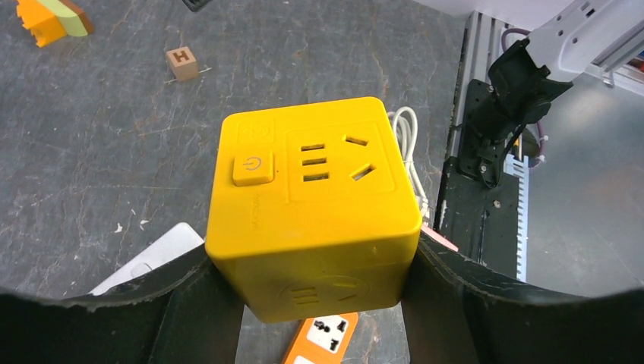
the depth move for the yellow cube adapter to reach the orange power strip, relative to the camera, is farther
Sliding the yellow cube adapter over to the orange power strip would move it in the image in this vertical direction: down.
